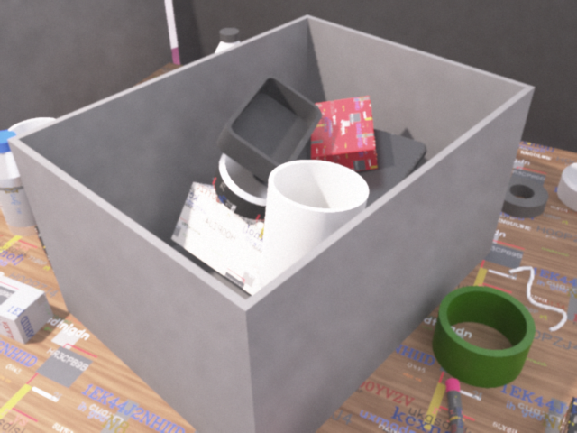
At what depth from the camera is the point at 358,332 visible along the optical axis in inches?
20.41

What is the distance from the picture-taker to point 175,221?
2.370 feet

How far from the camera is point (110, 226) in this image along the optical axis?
453 millimetres

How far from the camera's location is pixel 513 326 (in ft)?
1.998

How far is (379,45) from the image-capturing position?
0.691 meters

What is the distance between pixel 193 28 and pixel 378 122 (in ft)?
1.870

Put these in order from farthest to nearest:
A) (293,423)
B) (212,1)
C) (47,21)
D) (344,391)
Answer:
(212,1)
(47,21)
(344,391)
(293,423)

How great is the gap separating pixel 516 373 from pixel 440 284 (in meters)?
0.114

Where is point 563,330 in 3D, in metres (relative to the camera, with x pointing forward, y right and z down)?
(0.633, 0.291, 0.121)

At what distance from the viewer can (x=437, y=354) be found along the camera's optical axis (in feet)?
1.967

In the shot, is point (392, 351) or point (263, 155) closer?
point (263, 155)

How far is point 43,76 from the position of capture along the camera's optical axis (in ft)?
2.942

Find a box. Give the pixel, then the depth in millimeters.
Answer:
(345, 134), 639 millimeters

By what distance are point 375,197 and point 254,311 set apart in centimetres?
28.1

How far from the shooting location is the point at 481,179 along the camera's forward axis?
592mm

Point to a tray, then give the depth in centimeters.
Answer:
[269,127], 61.7 centimeters

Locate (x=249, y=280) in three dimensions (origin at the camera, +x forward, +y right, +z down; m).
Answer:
(0.616, -0.040, 0.065)

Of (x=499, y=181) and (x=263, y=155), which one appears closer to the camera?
(x=263, y=155)

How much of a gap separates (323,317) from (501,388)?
23.7cm
